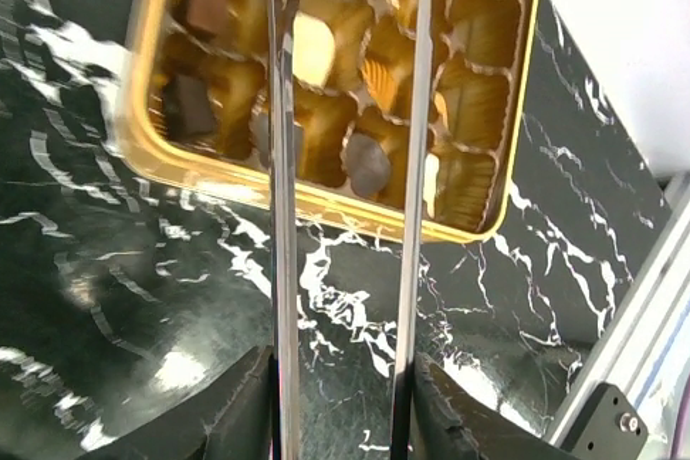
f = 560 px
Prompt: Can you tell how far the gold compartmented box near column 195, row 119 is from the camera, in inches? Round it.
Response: Roughly 9 in.

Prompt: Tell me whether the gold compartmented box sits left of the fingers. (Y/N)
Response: Y.

